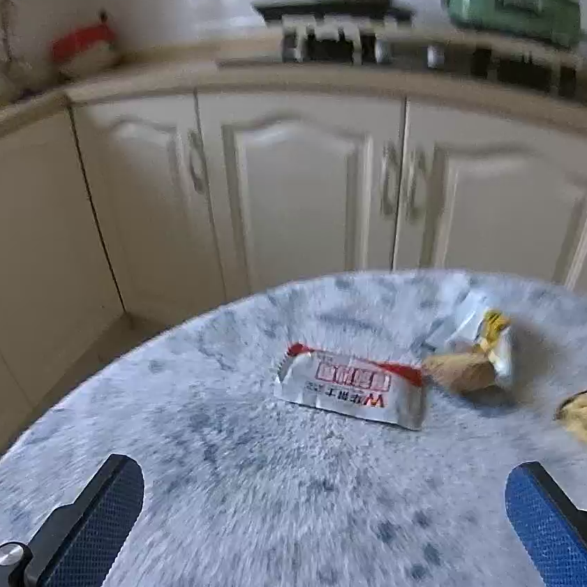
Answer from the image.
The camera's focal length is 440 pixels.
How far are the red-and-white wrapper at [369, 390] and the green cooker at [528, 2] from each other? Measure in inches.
29.8 inches
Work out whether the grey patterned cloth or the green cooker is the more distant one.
the green cooker
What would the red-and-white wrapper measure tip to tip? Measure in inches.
3.4 inches
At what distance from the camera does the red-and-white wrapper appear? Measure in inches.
9.9 inches
